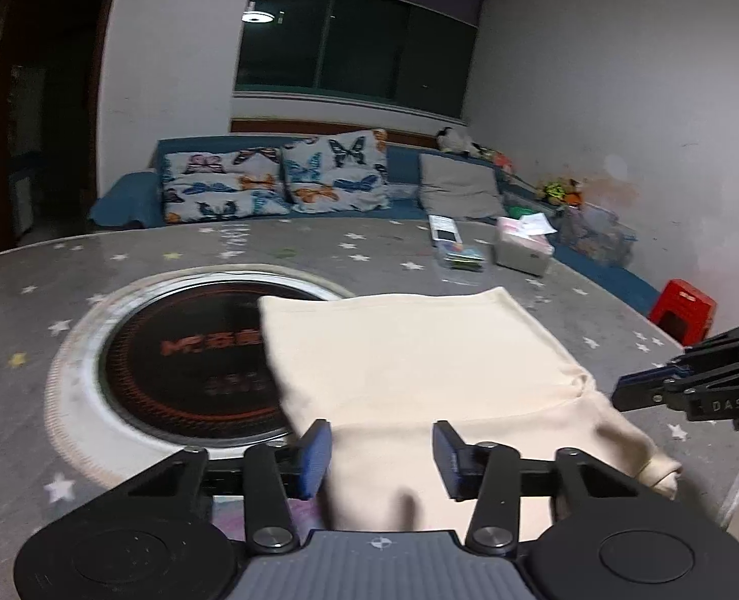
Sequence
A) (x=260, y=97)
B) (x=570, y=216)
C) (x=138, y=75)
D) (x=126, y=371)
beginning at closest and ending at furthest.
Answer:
(x=126, y=371) → (x=138, y=75) → (x=570, y=216) → (x=260, y=97)

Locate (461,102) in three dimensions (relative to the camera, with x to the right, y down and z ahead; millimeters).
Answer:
(821, -1843, 3094)

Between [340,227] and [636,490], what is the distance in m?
0.600

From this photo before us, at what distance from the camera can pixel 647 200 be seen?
5.678 ft

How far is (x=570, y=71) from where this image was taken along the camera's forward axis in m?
2.049

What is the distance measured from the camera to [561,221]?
2.079 metres

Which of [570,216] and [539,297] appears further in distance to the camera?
[570,216]

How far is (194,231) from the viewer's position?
0.535 m

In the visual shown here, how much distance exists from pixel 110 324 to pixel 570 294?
600 millimetres

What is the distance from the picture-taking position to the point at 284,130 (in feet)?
7.143

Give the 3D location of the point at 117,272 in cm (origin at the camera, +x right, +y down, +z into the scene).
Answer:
(-31.4, -4.2, 39.5)

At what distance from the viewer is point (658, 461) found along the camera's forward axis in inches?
7.79

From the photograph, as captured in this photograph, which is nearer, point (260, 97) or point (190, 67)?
point (190, 67)

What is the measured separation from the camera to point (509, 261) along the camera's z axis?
0.568m

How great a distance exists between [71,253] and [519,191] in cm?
263.7

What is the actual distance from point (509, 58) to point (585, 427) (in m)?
3.272

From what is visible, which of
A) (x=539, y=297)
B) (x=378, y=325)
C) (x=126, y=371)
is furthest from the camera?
(x=539, y=297)

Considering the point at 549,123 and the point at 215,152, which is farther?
the point at 549,123

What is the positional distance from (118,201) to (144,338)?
120.2 centimetres

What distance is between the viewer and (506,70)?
8.432ft

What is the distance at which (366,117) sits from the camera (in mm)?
2600

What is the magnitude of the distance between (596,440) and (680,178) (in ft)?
7.157

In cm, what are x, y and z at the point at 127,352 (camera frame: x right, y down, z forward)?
(-20.8, 4.0, 27.4)
